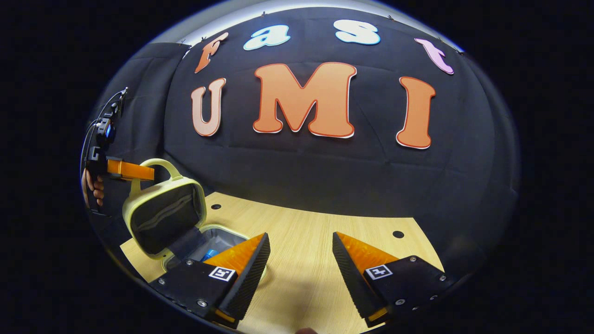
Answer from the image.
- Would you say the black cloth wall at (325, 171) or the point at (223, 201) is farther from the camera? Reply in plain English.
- The point at (223, 201) is the farther one.
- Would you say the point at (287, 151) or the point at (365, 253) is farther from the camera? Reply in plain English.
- The point at (287, 151) is the farther one.
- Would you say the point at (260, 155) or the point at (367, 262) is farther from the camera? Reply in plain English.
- The point at (260, 155) is the farther one.
